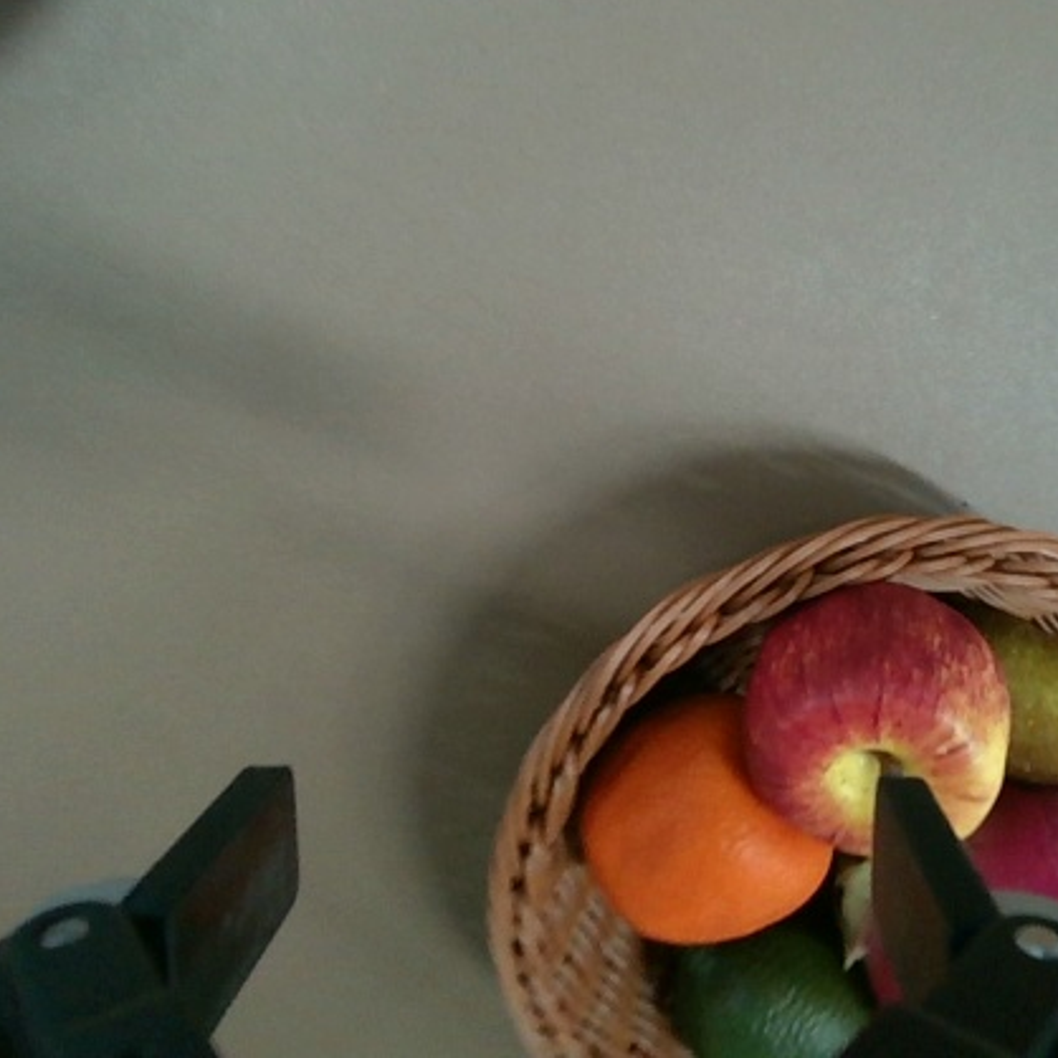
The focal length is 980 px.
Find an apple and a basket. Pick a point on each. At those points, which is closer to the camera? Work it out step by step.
Apple: at (874, 679), depth: about 24.4 cm
Basket: at (575, 970), depth: about 31.6 cm
Compare the depths: 24.4 < 31.6
Closer to the camera: apple
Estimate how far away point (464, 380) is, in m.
0.31
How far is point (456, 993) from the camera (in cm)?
36.9
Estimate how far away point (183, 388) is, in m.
0.30
